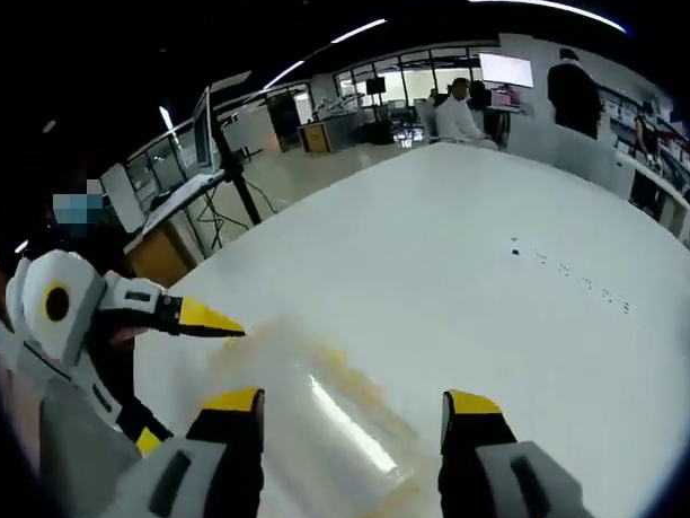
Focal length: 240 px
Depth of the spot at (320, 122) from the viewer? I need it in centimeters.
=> 352.9 centimeters
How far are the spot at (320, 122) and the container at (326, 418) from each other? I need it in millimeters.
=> 4188 millimeters
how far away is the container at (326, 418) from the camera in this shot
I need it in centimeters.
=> 17.2 centimeters
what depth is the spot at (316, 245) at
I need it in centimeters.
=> 39.6 centimeters
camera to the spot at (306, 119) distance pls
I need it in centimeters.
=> 478.9 centimeters
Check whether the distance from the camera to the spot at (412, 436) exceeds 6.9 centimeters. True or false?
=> true
